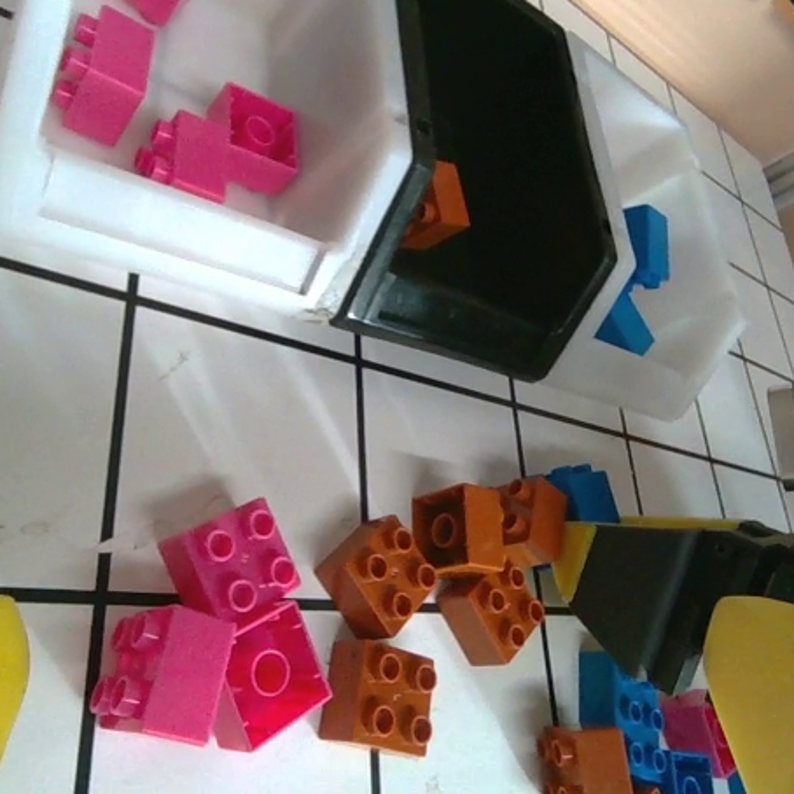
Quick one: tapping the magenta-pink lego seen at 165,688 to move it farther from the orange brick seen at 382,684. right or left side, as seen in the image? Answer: Right.
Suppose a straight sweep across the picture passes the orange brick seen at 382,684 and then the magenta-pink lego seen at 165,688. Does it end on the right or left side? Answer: Left.
